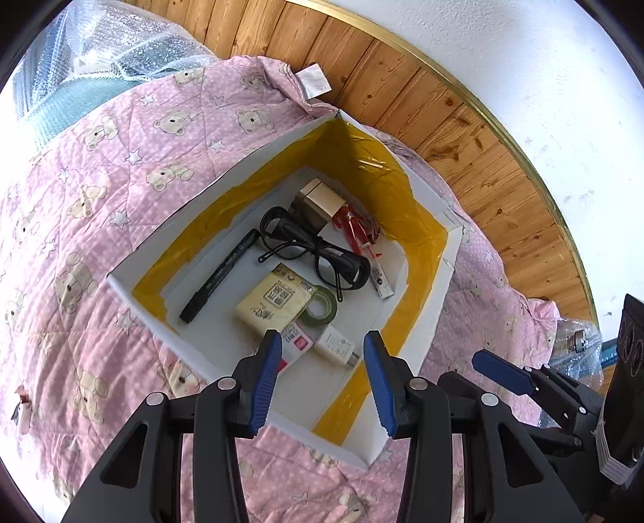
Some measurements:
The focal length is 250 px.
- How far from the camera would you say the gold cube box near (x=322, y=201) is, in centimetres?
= 29.4
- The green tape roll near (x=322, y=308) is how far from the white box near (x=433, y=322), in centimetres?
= 13.3
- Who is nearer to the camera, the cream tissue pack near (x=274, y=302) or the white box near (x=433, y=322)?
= white box
